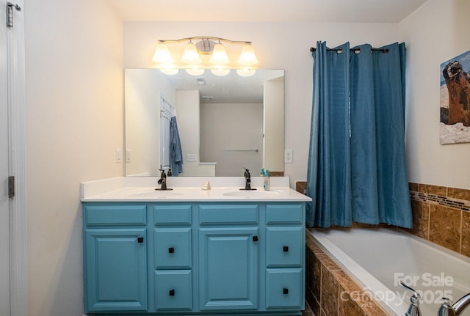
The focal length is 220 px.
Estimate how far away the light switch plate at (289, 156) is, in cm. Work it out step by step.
Endpoints: (288, 148), (288, 163)
Physical span ≈ 13.7 cm
Apparent span = 163 − 148 = 15 px
Depth = focal length × physical span ÷ apparent span = 220 × 13.7 ÷ 15 = 200.9 cm
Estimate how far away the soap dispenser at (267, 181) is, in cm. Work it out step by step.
Endpoints: (266, 168), (266, 190)
Physical span ≈ 19.3 cm
Apparent span = 190 − 168 = 22 px
Depth = focal length × physical span ÷ apparent span = 220 × 19.3 ÷ 22 = 193.0 cm
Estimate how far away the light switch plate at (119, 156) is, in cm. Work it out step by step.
Endpoints: (119, 147), (118, 163)
Physical span ≈ 13.3 cm
Apparent span = √((119 − 118)² + (163 − 147)²) = 16 px
Depth = focal length × physical span ÷ apparent span = 220 × 13.3 ÷ 16 = 182.9 cm
